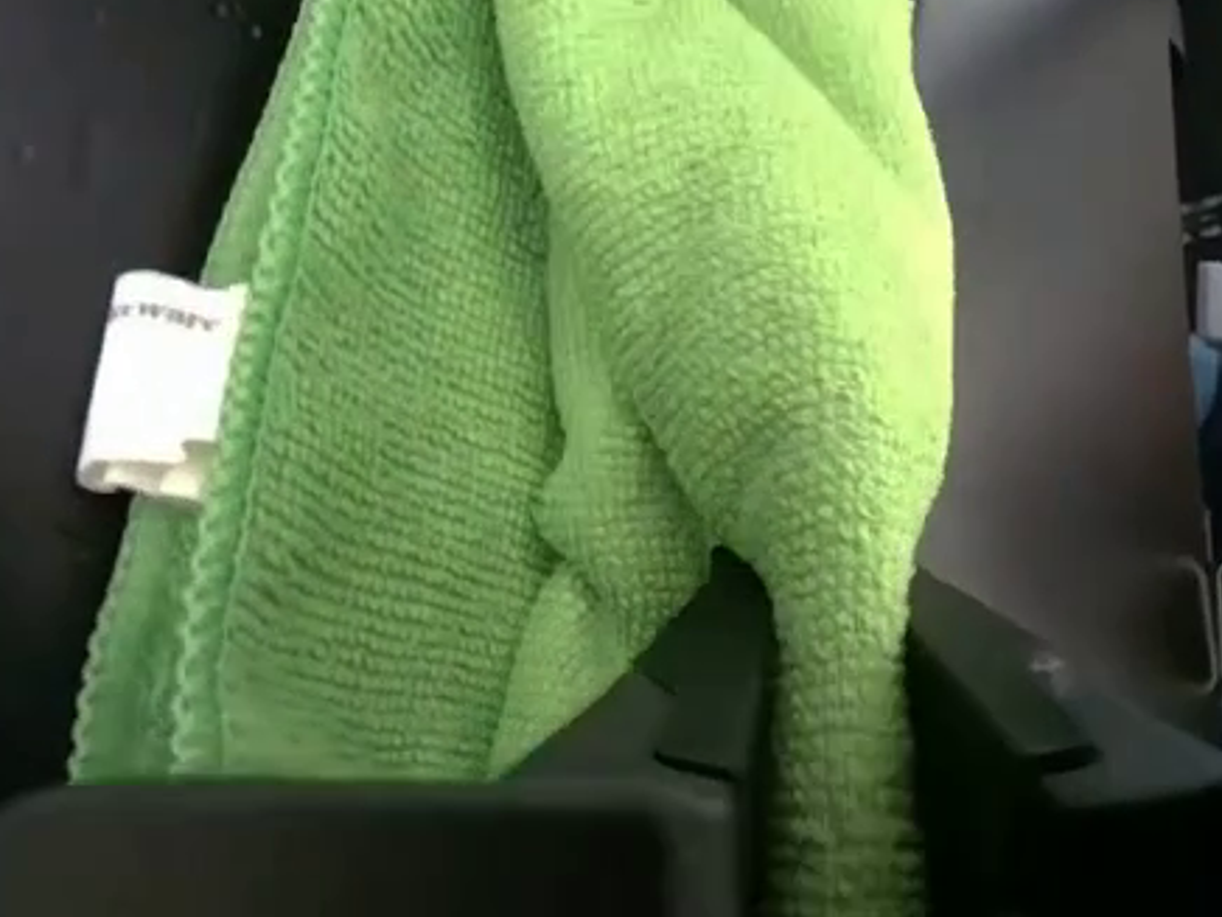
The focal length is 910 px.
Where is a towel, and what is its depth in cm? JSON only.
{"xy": [825, 677], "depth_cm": 8.3}
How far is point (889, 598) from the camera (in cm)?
8.6
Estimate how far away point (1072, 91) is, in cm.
26.2
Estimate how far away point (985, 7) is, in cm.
22.7
